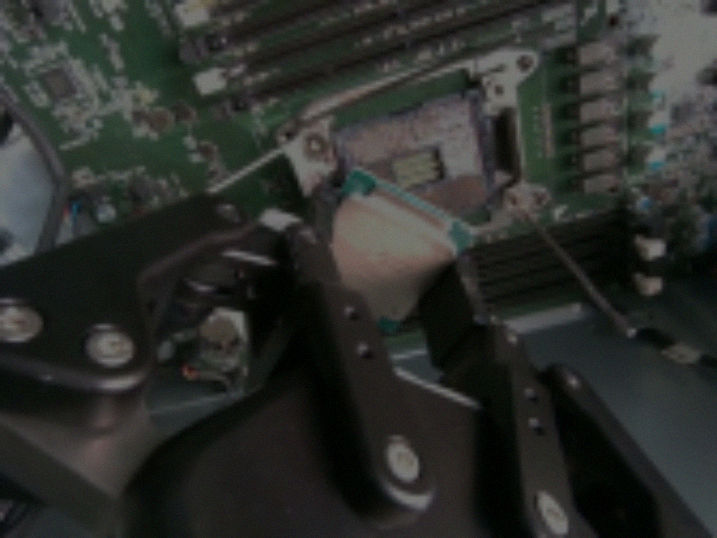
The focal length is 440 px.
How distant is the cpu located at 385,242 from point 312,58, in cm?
7.3
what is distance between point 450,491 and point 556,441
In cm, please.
2.8
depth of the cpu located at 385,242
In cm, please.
14.2
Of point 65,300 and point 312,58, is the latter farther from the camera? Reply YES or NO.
YES
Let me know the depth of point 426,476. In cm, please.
6.3
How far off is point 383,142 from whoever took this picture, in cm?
17.4
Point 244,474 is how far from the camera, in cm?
5.8
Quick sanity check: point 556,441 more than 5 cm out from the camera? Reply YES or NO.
YES
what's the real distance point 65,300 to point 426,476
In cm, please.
5.8
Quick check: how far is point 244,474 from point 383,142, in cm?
14.2
